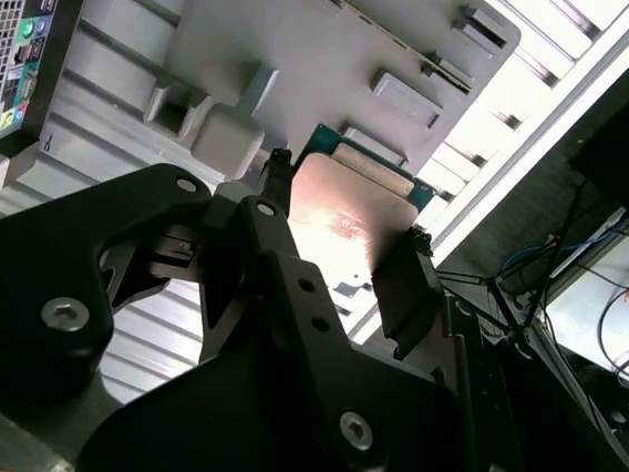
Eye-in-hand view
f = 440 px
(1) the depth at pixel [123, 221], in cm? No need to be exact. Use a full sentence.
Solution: The camera is separated from pixel [123, 221] by 9cm.
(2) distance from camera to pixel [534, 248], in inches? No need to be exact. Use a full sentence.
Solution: Pixel [534, 248] is at a depth of 55in.
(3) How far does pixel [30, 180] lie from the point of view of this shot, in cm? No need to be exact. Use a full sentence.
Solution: Pixel [30, 180] is at a depth of 39cm.
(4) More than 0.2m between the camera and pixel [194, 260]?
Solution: No
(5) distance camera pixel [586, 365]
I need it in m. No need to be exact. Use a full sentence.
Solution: From the viewpoint of this photo, pixel [586, 365] is 1.59m away.
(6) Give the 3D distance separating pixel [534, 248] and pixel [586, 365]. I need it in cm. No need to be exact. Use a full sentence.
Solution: The distance of pixel [534, 248] from pixel [586, 365] is about 56cm.
